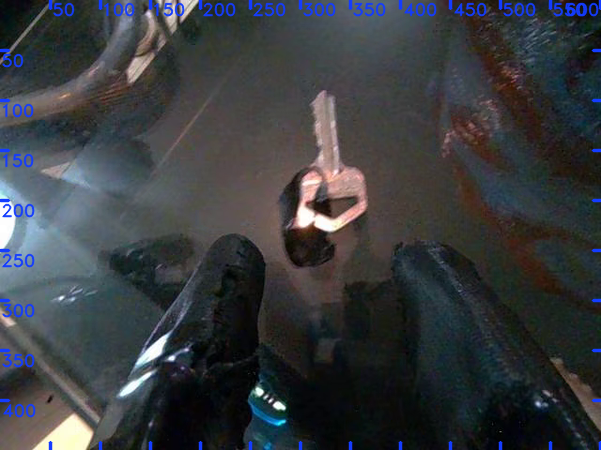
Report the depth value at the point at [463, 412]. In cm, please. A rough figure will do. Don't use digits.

Six centimetres

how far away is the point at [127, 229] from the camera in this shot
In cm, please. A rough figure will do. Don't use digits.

Fourteen centimetres

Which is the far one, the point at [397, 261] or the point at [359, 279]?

The point at [359, 279]

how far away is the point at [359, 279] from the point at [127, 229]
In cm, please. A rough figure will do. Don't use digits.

Nine centimetres

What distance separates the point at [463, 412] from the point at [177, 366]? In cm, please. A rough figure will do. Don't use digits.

Five centimetres

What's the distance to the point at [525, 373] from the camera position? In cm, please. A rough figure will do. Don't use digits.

Six centimetres

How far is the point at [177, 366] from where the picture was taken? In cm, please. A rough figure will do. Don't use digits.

Six centimetres

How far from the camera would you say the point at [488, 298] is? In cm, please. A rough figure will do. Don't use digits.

Seven centimetres

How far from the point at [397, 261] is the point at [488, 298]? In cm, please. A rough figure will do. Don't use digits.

Two centimetres

